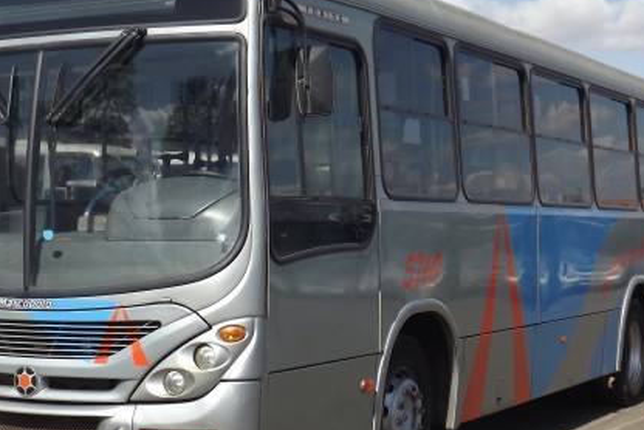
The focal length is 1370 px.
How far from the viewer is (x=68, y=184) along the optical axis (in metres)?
6.97

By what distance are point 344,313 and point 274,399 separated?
869mm

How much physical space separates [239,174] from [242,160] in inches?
2.8

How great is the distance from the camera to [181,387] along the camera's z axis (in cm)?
659

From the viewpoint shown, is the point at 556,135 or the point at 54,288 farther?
the point at 556,135

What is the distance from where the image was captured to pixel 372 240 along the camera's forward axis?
7830 mm

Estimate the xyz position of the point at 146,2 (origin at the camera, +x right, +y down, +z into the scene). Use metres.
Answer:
(-0.91, -1.10, 7.03)

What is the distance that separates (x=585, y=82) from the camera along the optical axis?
1213cm

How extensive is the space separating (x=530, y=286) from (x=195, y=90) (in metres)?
4.23

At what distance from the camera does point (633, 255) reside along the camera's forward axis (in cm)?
1297

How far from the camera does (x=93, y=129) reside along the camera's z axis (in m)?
6.99

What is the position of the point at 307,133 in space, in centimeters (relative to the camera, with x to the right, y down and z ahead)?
(-8, -43, 728)

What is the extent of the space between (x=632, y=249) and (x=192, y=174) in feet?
23.3

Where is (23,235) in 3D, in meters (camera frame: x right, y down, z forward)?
(-1.53, 0.11, 6.99)

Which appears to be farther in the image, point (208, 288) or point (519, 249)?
point (519, 249)

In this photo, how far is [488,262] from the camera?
955cm

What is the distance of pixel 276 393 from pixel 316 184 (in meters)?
1.20

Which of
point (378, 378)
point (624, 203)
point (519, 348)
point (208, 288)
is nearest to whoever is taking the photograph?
point (208, 288)

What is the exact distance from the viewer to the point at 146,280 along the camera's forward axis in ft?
21.9

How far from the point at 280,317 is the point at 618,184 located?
669 cm

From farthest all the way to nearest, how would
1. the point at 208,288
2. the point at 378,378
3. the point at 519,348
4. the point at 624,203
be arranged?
the point at 624,203
the point at 519,348
the point at 378,378
the point at 208,288

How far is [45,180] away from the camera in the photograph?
6996 mm
